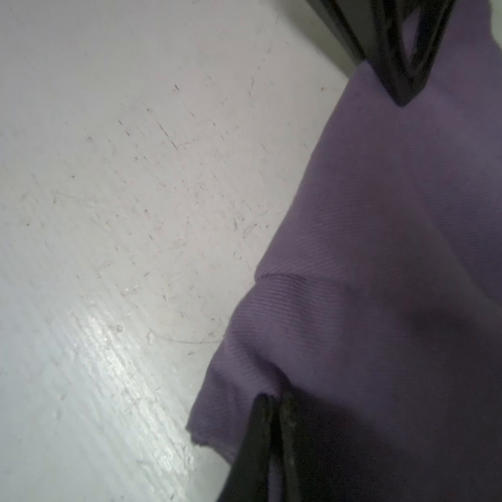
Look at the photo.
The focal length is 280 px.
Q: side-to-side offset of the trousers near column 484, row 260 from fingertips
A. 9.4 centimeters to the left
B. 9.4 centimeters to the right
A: B. 9.4 centimeters to the right
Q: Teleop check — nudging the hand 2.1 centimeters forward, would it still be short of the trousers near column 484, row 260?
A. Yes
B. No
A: A. Yes
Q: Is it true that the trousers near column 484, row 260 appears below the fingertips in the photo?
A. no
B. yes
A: A. no
